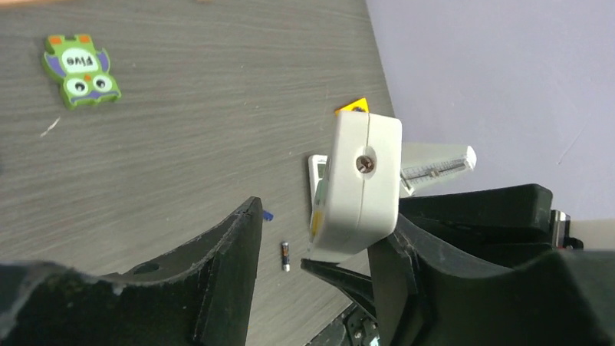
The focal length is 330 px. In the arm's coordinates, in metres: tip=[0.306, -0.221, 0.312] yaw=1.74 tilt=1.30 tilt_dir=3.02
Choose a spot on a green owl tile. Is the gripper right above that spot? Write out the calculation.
Green owl tile: pixel (75, 64)
Where the gripper would land: (115, 237)
Error right in the image ≈ -0.070 m
Error up in the image ≈ 0.164 m
Image right, in the arm's axes = (cos(yaw), sin(yaw)) = (cos(1.74), sin(1.74)) = (-0.168, 0.986)
Image up, in the arm's axes = (-sin(yaw), cos(yaw)) = (-0.986, -0.168)
Move = error right × image right + error up × image up = -0.070 × (-0.168, 0.986) + 0.164 × (-0.986, -0.168) = (-0.150, -0.097) m
Goal = tip + move = (0.306, -0.221) + (-0.150, -0.097) = (0.156, -0.318) m
Length of the move = √((-0.150)² + (-0.097)²) = 0.179 m
Lined up (within 0.02 m)? 0.179 ≥ 0.02, so no
